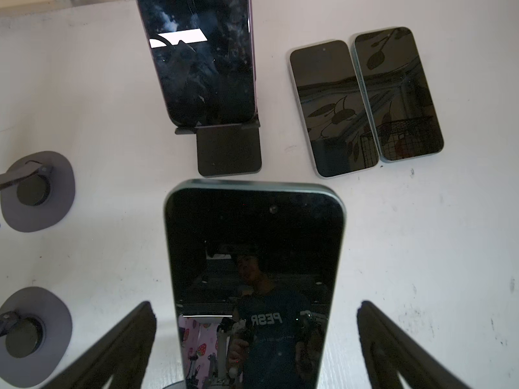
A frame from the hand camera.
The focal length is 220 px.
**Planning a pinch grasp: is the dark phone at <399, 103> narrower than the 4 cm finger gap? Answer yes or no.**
No

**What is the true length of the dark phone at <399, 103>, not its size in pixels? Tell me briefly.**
About 14.7 cm, I think.

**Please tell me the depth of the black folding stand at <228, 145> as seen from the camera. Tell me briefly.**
Looks like 24.3 cm.

